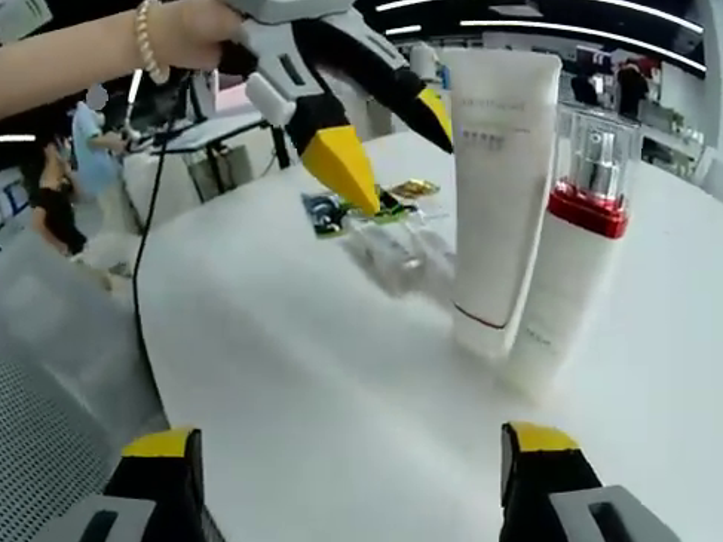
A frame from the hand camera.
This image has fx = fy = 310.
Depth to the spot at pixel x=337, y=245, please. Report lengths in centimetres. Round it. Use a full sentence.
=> The camera sees the spot at pixel x=337, y=245 at a depth of 35 cm.
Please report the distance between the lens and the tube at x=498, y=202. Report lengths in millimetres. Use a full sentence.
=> The camera is separated from the tube at x=498, y=202 by 145 mm.
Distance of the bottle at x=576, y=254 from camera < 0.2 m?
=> Yes
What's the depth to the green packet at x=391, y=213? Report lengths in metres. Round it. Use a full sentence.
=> The estimated depth of the green packet at x=391, y=213 from the camera is 0.40 m.
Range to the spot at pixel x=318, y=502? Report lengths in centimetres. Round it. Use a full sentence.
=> The range from the camera to the spot at pixel x=318, y=502 is 14 cm.
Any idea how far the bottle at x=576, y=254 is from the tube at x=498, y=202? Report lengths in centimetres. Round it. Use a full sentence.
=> The segment joining the bottle at x=576, y=254 and the tube at x=498, y=202 has a length of 5 cm.
